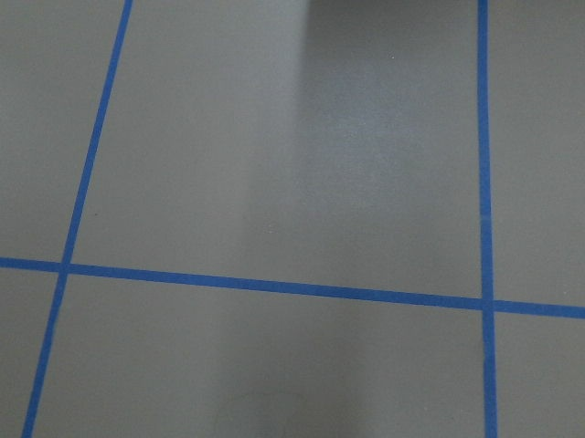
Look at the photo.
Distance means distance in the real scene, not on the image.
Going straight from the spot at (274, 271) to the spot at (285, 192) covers 78 mm.
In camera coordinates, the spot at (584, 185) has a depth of 387 mm.
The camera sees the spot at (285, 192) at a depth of 414 mm.
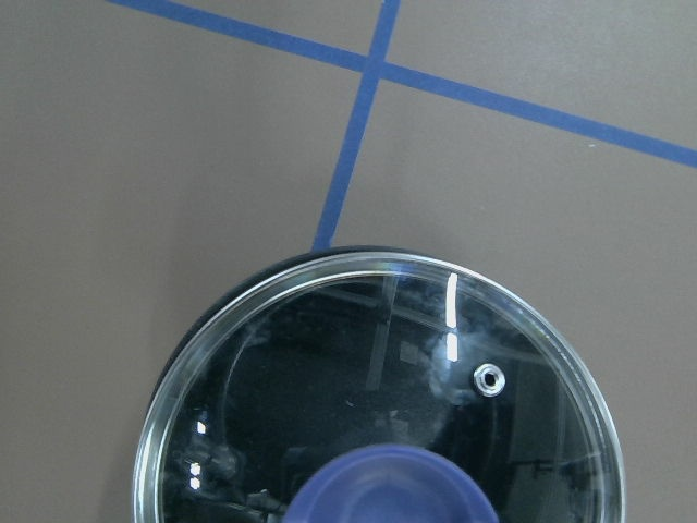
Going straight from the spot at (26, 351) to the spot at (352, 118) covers 224 mm.
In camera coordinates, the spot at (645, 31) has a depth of 295 mm.
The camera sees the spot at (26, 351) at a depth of 280 mm.
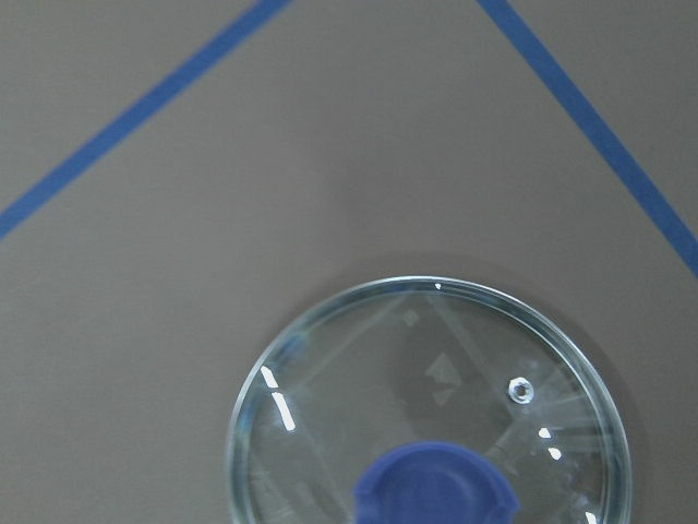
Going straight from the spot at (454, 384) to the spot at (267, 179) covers 127 mm.
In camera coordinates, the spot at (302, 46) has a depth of 234 mm.
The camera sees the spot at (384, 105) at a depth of 231 mm.
